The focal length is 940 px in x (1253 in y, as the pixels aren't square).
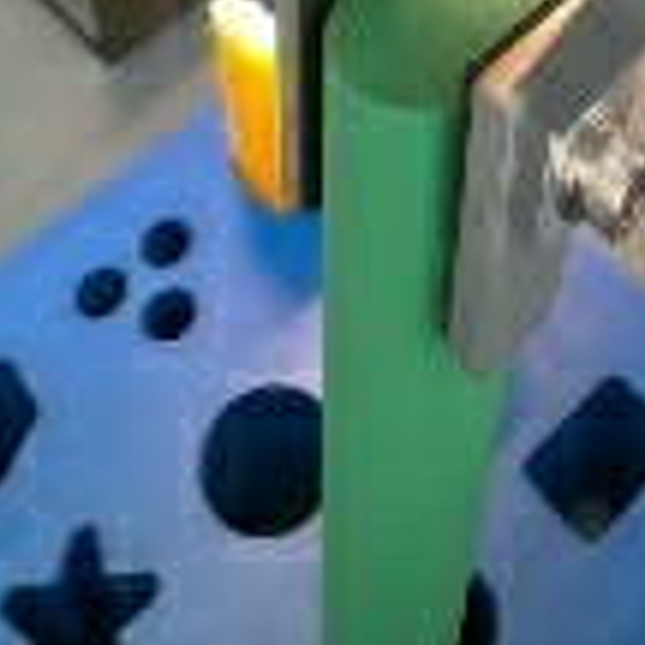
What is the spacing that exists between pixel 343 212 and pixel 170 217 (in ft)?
0.699

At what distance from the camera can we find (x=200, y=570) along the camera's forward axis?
0.266 m

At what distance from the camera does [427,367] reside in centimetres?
14.9

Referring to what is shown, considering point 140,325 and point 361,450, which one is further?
point 140,325

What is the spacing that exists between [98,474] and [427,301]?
0.172 m

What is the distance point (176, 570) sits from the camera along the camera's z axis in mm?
267

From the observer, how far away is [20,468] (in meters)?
0.290

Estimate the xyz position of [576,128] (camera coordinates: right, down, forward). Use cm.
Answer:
(3.0, -1.7, 11.2)

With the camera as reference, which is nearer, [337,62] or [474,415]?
[337,62]

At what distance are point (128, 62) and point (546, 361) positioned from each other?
0.884 feet

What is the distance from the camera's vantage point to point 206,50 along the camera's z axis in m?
0.477

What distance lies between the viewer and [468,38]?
131 millimetres

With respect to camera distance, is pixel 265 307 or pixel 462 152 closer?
pixel 462 152

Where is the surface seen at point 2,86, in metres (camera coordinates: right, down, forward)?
(-0.158, -0.087, 0.476)

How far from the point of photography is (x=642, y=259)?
1.244 feet

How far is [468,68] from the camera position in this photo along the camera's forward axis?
127 millimetres

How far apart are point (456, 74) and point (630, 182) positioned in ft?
0.089

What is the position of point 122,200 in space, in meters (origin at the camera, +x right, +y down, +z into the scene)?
(-0.073, -0.033, 0.349)

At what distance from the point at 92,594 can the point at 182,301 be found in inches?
3.26

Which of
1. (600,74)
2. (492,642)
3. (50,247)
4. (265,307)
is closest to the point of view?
(600,74)

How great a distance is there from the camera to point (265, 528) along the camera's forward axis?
0.323 meters

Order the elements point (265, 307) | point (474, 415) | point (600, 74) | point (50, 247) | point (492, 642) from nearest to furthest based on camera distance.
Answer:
point (600, 74)
point (474, 415)
point (492, 642)
point (265, 307)
point (50, 247)

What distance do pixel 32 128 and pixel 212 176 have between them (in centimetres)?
14.6
